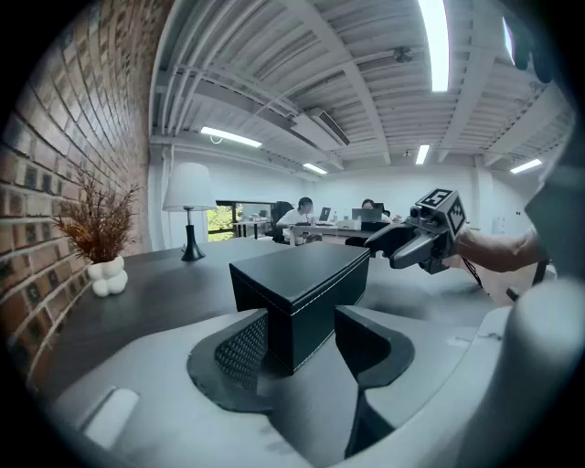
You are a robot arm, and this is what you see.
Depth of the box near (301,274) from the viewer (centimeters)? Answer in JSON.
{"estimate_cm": 15.2}
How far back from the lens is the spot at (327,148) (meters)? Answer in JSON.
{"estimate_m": 3.180}
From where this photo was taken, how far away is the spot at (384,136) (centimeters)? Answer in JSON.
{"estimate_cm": 238.1}
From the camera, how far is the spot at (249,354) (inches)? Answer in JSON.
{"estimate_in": 2.9}
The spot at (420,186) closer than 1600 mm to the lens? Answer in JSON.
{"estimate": false}
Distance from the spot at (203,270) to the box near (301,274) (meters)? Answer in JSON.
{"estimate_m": 0.382}
